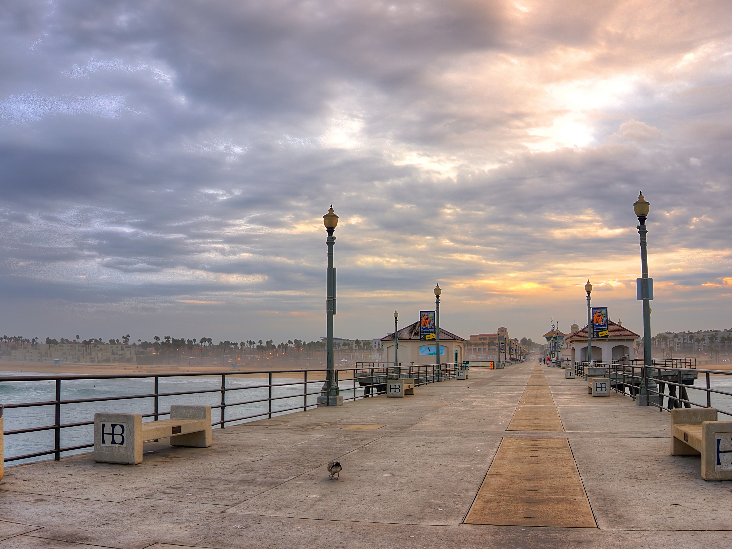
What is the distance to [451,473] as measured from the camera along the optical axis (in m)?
7.77

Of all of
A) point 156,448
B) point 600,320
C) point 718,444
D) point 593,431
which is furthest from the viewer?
point 600,320

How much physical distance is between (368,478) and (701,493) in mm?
3582

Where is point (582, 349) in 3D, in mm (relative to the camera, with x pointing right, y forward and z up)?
(25629, 73913, -8979)

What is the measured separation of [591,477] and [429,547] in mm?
3397

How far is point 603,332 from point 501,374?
10321 millimetres

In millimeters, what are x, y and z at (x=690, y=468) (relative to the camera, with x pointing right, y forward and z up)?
(4006, 7671, -2403)

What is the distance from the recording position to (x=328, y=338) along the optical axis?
1938cm

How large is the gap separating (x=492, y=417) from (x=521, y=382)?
21685mm

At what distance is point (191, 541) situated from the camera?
16.6ft

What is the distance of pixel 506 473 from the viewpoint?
25.4 ft

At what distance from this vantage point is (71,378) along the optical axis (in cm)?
851

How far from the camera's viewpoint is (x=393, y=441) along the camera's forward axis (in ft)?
35.0

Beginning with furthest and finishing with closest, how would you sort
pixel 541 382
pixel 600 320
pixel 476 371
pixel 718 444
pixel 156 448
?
pixel 476 371, pixel 600 320, pixel 541 382, pixel 156 448, pixel 718 444

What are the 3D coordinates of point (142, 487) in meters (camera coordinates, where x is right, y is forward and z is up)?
(-2.47, 7.13, -2.36)

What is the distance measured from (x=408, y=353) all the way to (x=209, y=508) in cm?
5918

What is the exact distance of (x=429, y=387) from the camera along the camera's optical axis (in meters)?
30.0

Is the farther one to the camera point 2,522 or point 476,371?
point 476,371

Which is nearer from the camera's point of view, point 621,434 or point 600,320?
point 621,434

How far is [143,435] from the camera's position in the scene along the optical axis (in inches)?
335

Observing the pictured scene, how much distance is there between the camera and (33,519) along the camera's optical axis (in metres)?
5.70

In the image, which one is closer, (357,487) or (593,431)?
(357,487)

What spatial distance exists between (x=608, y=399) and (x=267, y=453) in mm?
14877
